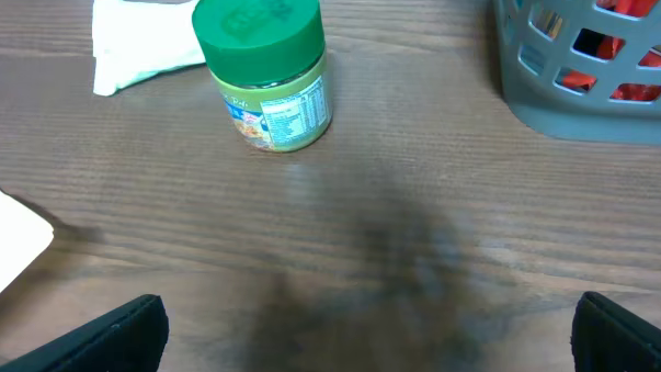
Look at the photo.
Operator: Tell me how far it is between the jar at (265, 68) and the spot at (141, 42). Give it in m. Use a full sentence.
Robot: The real-world distance between the jar at (265, 68) and the spot at (141, 42) is approximately 0.156 m.
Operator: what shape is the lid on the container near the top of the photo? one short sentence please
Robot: the lid is round.
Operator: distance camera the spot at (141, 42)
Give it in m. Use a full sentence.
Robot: The spot at (141, 42) appears at a camera distance of 0.275 m.
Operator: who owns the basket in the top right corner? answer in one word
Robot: unknown
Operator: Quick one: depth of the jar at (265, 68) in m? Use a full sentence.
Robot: The jar at (265, 68) has a depth from the camera of 0.180 m.
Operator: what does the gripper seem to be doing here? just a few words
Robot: reaching over a table, jaws open
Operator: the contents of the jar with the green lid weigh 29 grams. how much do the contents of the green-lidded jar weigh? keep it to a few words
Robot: 29 grams
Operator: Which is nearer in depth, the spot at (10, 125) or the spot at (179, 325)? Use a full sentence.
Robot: From the camera's viewpoint, the closer of the spot at (10, 125) and the spot at (179, 325) is the spot at (179, 325).
